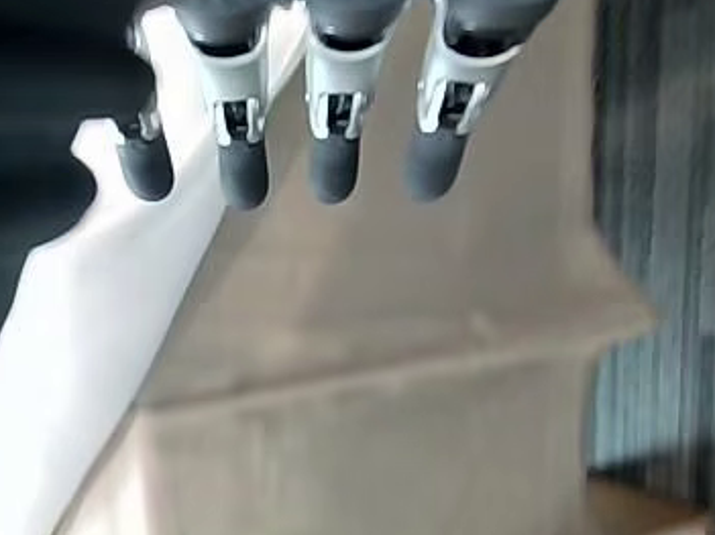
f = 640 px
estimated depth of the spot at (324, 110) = 6.5 inches.
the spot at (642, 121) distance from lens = 26.8 inches.
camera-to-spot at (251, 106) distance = 5.8 inches.
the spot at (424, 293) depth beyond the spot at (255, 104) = 9.3 inches.
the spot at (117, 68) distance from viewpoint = 2.4 inches.
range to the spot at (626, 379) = 27.9 inches.
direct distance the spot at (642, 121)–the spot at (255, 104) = 24.1 inches.
